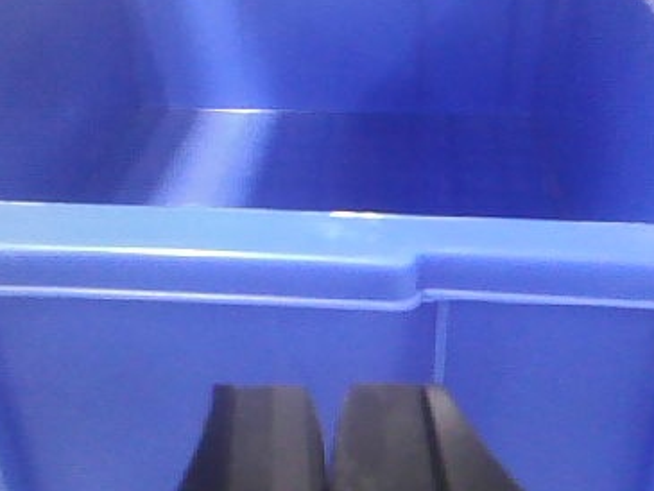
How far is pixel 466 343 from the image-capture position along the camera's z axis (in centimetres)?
24.0

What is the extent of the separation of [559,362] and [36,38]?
1.285ft

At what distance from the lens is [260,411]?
102 mm

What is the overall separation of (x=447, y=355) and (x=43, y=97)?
36.5cm

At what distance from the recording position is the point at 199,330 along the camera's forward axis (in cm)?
24.5

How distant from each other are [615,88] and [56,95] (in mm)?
326

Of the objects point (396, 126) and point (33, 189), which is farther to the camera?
point (396, 126)

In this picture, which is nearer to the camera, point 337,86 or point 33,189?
point 33,189

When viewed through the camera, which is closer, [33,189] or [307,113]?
[33,189]

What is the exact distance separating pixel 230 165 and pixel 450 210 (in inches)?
6.38

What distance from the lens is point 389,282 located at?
21.6 centimetres

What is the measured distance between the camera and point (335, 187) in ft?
1.94

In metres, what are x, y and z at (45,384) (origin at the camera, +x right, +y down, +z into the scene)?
(-0.082, 0.041, 0.263)

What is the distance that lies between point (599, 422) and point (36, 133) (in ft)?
1.24

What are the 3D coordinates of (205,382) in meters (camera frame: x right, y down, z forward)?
(-0.035, 0.039, 0.257)

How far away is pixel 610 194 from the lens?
0.44 meters

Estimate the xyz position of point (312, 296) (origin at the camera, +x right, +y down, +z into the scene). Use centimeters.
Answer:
(-0.4, 1.3, 22.1)

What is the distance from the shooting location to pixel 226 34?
0.67 m

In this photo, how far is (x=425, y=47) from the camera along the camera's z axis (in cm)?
66.6

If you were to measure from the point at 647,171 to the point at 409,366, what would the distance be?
0.18 m

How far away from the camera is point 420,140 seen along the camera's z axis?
2.125 feet

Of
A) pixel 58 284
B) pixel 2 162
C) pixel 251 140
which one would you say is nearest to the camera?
pixel 58 284

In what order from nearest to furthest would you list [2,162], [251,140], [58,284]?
1. [58,284]
2. [2,162]
3. [251,140]
